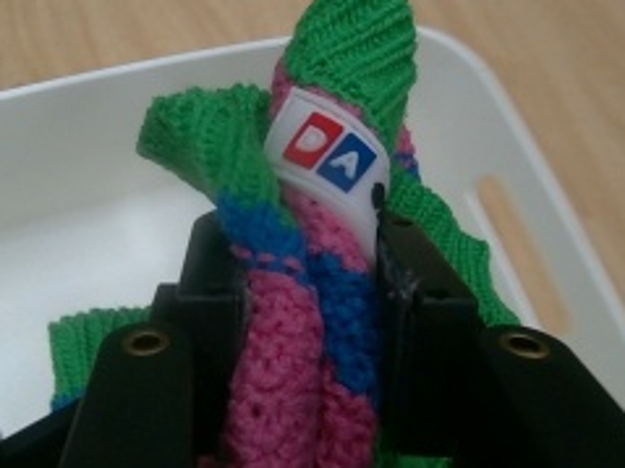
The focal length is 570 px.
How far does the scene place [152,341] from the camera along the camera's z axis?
0.07 metres

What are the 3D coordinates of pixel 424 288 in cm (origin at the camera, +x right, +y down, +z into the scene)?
(1.4, 0.7, 7.7)

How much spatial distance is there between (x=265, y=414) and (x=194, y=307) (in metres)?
0.02

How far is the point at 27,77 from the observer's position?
0.28 m

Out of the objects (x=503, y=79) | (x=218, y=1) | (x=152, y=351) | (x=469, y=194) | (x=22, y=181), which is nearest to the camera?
(x=152, y=351)

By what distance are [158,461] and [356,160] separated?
0.06 m

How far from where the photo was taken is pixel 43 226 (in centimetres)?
25.3

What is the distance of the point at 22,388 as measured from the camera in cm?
23.0

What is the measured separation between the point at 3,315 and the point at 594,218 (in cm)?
31.9

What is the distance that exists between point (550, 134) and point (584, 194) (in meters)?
0.04

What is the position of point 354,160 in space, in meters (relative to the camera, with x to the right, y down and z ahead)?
(0.006, -0.012, 0.092)

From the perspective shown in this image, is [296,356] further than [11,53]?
No

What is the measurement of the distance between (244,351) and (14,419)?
7.84 inches

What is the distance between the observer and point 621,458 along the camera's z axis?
2.18 inches

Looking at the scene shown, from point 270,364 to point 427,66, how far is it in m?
0.20

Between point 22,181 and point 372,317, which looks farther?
point 22,181

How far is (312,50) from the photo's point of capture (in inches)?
3.74

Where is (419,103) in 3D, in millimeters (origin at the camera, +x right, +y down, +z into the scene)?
(47, -59, 263)

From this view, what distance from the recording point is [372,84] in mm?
96

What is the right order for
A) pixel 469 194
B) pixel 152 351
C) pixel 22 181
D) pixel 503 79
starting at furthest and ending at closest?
1. pixel 503 79
2. pixel 469 194
3. pixel 22 181
4. pixel 152 351

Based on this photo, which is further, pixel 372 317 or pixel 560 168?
pixel 560 168

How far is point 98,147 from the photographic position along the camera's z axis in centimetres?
22.5

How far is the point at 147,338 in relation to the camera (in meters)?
0.07
